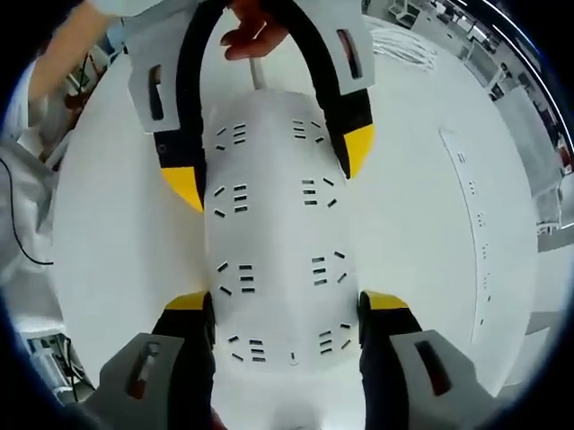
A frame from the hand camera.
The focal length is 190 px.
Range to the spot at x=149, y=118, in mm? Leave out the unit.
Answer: 61
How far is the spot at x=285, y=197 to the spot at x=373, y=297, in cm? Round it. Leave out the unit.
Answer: 7
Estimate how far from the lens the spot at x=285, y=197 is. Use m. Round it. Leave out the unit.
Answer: 0.10
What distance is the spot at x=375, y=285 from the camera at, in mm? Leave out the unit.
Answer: 128
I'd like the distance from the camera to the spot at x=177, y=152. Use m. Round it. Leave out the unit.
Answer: 0.08
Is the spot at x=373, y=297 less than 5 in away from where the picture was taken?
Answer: Yes
